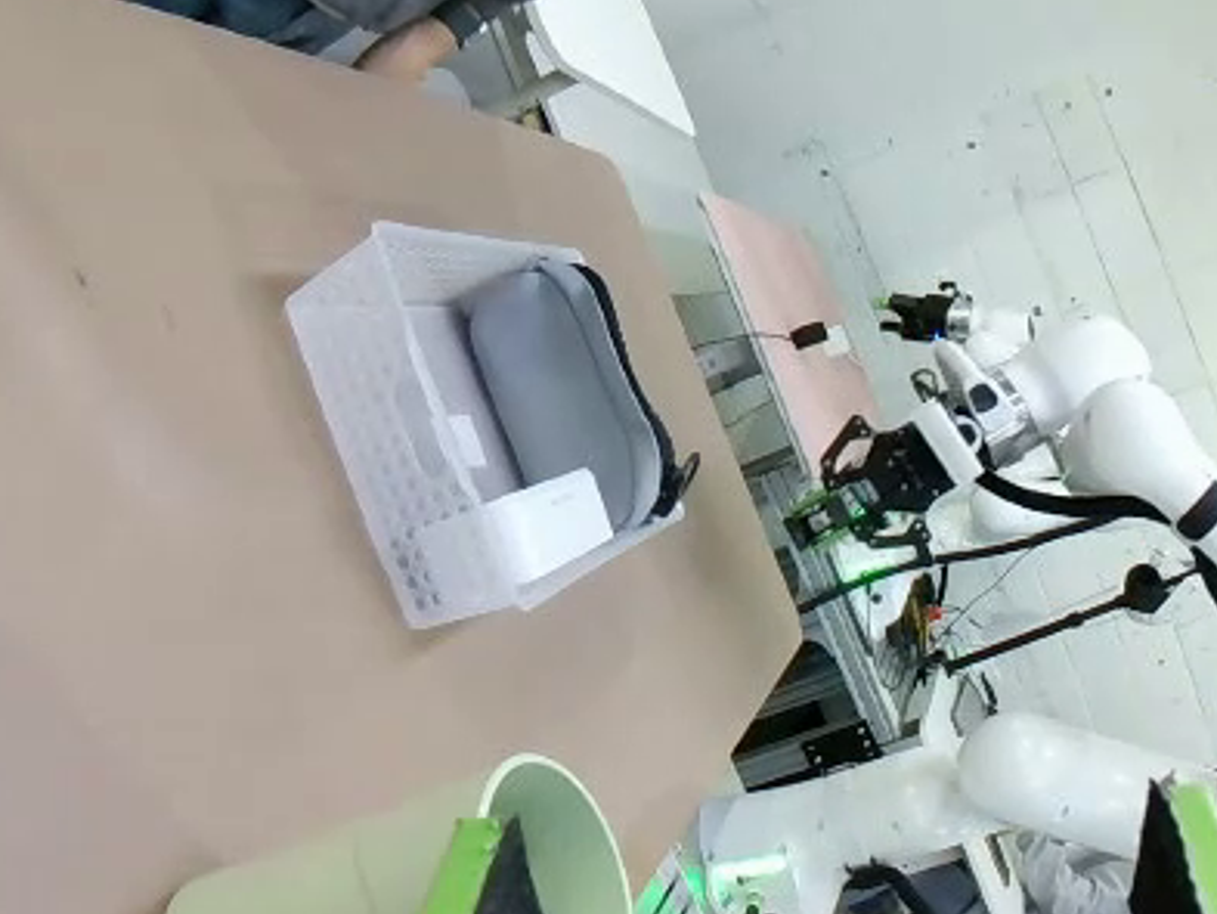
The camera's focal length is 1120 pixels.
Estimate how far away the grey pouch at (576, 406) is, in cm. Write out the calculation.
True span ~ 18.7 cm
Endpoints: (509, 277), (637, 524)
Span in the image = sqrt((637 - 509)**2 + (524 - 277)**2) = 278 px
Distance from the camera = focal length * true span / span in the image = 1120 * 18.7 / 278 = 75.3 cm
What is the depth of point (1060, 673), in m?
3.410
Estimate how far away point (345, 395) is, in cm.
56.4
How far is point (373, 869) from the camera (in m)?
0.318
